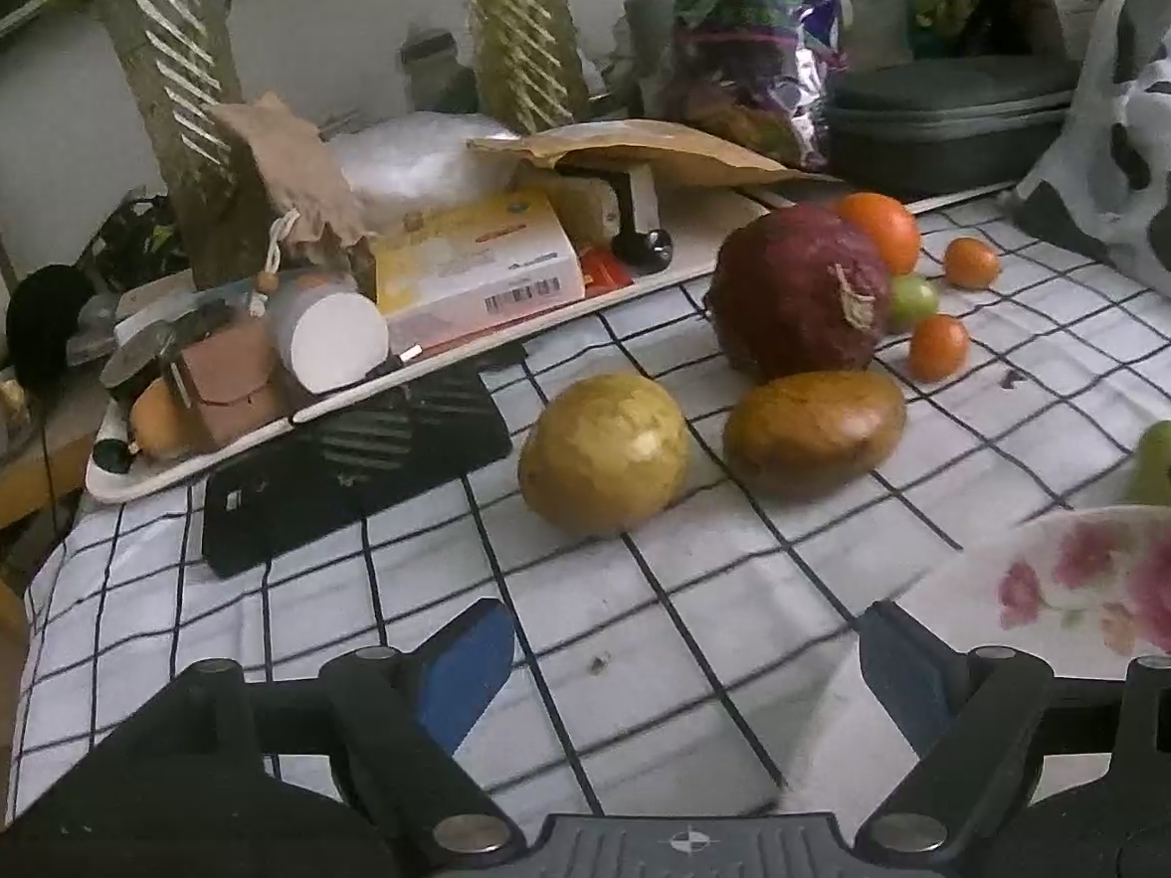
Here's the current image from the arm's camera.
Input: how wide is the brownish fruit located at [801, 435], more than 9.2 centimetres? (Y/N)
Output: N
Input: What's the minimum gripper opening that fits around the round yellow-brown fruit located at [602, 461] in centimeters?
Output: Approximately 5.1 centimetres
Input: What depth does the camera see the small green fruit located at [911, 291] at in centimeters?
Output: Approximately 33.0 centimetres
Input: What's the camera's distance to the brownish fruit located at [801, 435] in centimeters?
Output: Approximately 24.3 centimetres
